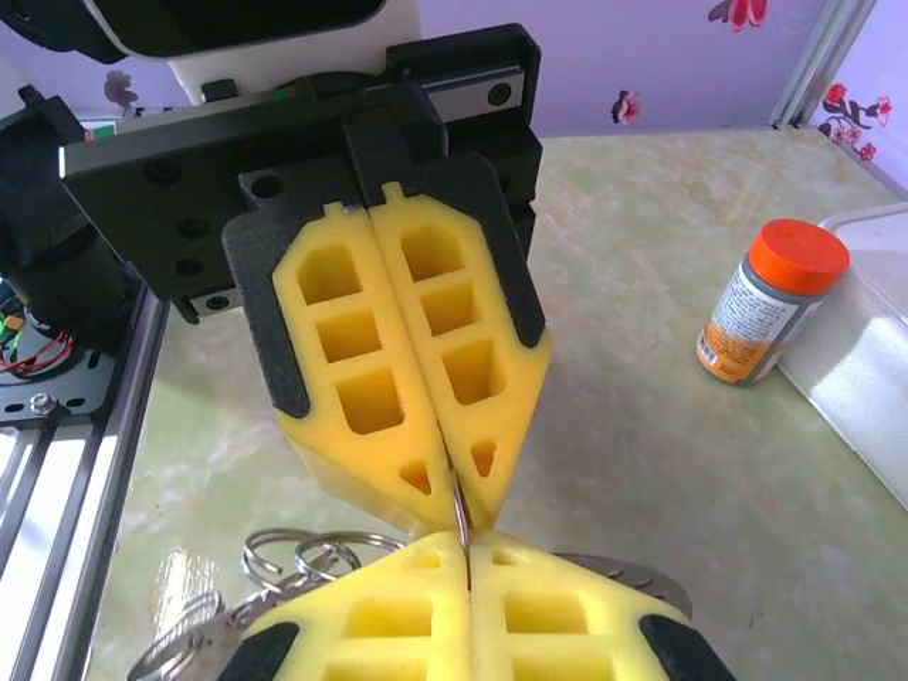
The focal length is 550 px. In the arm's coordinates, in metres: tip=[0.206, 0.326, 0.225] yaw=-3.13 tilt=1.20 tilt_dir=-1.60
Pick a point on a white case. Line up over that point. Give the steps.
White case: pixel (846, 361)
Going straight down, the gripper lands: below the image
Error right in the image ≈ 0.256 m
Error up in the image ≈ 0.189 m
Image right, in the arm's axes = (cos(yaw), sin(yaw)) = (cos(-3.13), sin(-3.13)) = (-1.000, -0.012)
Image up, in the arm's axes = (-sin(yaw), cos(yaw)) = (0.012, -1.000)
Move = error right × image right + error up × image up = 0.256 × (-1.000, -0.012) + 0.189 × (0.012, -1.000) = (-0.254, -0.192) m
Target = tip + move = (0.206, 0.326) + (-0.254, -0.192) = (-0.048, 0.134) m
Distance to move = √((-0.254)² + (-0.192)²) = 0.318 m
Lined up before the move (within 0.02 m)? 0.318 ≥ 0.02, so no
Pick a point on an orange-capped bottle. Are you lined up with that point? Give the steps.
Orange-capped bottle: pixel (796, 261)
Going straight down, the gripper lands: below the image
Error right in the image ≈ 0.201 m
Error up in the image ≈ 0.210 m
Image right, in the arm's axes = (cos(yaw), sin(yaw)) = (cos(-3.13), sin(-3.13)) = (-1.000, -0.012)
Image up, in the arm's axes = (-sin(yaw), cos(yaw)) = (0.012, -1.000)
Move = error right × image right + error up × image up = 0.201 × (-1.000, -0.012) + 0.210 × (0.012, -1.000) = (-0.198, -0.212) m
Target = tip + move = (0.206, 0.326) + (-0.198, -0.212) = (0.008, 0.114) m
Distance to move = √((-0.198)² + (-0.212)²) = 0.290 m
Lined up (within 0.02 m)? 0.290 ≥ 0.02, so no
